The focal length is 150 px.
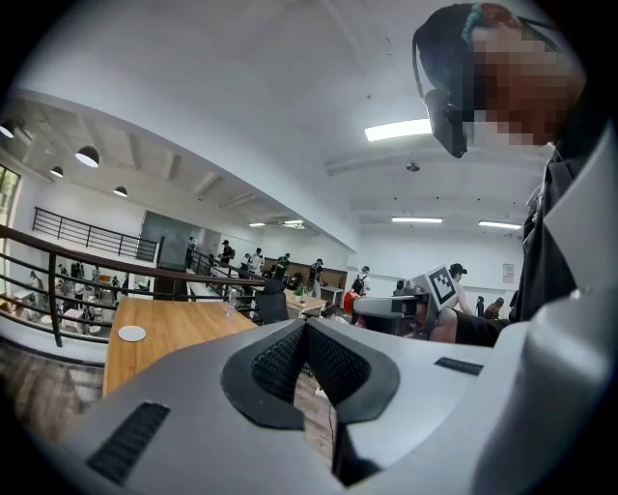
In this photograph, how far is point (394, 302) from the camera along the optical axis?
8.34 inches

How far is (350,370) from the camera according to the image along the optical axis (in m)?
0.06

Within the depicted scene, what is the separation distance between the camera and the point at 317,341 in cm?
9.2

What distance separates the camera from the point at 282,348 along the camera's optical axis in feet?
0.26

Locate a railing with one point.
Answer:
(58, 291)

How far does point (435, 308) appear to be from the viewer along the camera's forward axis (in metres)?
0.20

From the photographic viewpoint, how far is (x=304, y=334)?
9.9cm

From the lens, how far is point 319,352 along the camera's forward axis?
0.09 metres

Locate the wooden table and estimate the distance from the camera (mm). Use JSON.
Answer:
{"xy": [183, 333], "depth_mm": 539}

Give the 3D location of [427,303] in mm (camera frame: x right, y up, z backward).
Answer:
(206, -94, -204)

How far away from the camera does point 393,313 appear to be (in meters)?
0.21

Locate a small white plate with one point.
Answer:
(130, 333)
